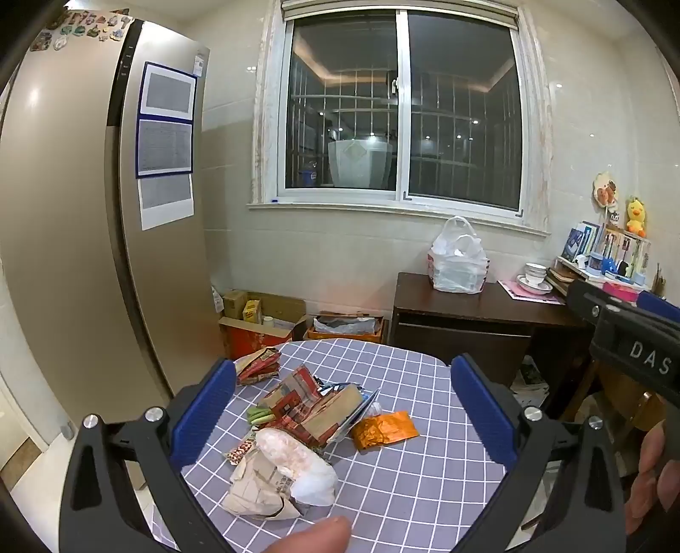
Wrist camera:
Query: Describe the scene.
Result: A table with a grey and white checked top holds a pile of crumpled packaging and bags. A tall metallic fridge stands on the left, and a dark wooden desk with books and other items is on the right. A large window in the tiled back wall looks out on darkness.
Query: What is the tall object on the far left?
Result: A metallic fridge
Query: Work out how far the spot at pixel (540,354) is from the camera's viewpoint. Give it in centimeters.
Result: 108.9 centimeters.
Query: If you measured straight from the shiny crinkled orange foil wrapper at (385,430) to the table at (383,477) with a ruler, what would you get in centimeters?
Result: 8.4 centimeters.
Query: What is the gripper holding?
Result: Nothing; its jaws are open
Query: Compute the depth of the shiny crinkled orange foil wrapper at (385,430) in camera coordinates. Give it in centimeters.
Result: 36.1 centimeters.
